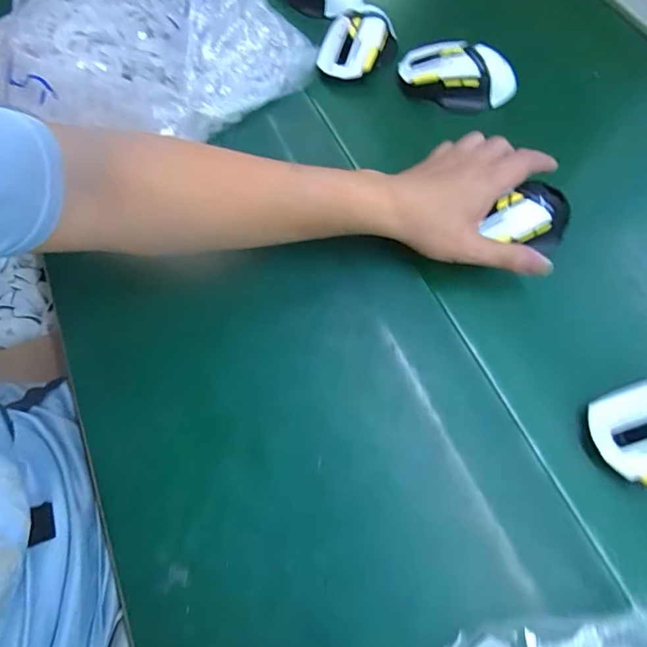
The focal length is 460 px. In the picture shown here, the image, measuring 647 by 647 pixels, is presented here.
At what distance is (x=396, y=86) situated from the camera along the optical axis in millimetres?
480

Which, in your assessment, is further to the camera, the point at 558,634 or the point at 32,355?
the point at 32,355

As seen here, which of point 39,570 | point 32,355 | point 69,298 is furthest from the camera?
point 32,355

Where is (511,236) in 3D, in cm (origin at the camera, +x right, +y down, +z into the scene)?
(15.6, -7.3, 37.9)

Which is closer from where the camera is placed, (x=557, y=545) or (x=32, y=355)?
(x=557, y=545)

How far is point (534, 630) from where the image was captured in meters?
0.288

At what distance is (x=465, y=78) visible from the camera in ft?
1.493

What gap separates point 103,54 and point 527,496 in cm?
57.9

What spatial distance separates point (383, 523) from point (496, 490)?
8.5 cm

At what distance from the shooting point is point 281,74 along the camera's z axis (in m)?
0.463

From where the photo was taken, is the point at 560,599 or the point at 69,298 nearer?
the point at 560,599

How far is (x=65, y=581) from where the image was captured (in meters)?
0.334

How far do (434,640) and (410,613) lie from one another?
0.019m

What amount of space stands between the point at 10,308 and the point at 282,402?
70.5 cm

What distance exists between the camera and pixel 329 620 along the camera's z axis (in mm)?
301

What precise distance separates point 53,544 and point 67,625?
0.189 ft

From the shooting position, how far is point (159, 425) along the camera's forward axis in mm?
350

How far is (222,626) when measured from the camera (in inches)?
11.93

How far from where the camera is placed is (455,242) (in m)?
0.356

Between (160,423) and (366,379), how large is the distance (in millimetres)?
161

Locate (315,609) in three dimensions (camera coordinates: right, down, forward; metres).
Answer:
(-0.005, 0.183, 0.303)

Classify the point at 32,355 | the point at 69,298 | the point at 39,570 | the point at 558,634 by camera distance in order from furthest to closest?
1. the point at 32,355
2. the point at 69,298
3. the point at 39,570
4. the point at 558,634

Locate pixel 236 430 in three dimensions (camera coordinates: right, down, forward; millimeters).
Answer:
(-66, 80, 349)
